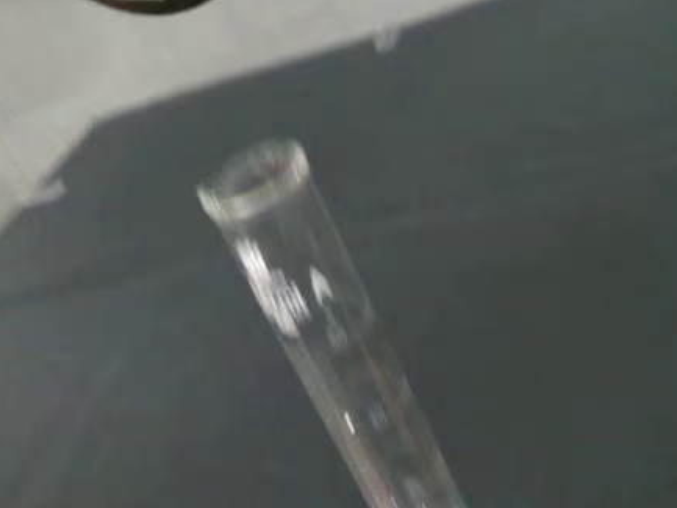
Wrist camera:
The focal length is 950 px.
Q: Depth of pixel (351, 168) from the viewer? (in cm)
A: 68.8 cm.
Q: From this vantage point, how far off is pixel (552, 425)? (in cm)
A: 40.6 cm.
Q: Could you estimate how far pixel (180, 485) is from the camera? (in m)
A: 0.474 m.
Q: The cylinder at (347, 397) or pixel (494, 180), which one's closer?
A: The cylinder at (347, 397).
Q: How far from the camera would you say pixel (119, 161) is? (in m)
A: 0.890 m.
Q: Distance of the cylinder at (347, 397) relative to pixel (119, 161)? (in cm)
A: 68.2 cm.
